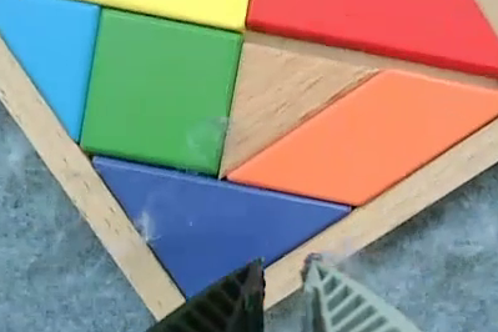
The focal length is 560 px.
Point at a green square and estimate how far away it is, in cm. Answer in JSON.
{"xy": [161, 84], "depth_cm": 13.9}
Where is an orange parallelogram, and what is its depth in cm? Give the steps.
Position in the image: (375, 134)
Opposite edges: (345, 93), (401, 179)
Apparent size = sqrt((401 - 345)^2 + (179 - 93)^2) = 103 px
Real size ≈ 2.5 cm
Depth = focal length * real size / apparent size = 560 * 2.5 / 103 = 13.6 cm
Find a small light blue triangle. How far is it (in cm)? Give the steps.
Position in the image: (41, 33)
Opposite edges: (20, 62), (99, 7)
Apparent size = sqrt((99 - 20)^2 + (62 - 7)^2) = 96 px
Real size ≈ 2.4 cm
Depth = focal length * real size / apparent size = 560 * 2.4 / 96 = 14.0 cm
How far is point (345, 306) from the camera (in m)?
0.108
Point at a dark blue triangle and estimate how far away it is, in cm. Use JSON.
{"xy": [217, 222], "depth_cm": 14.4}
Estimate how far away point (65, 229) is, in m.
0.151
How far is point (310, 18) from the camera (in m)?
0.137
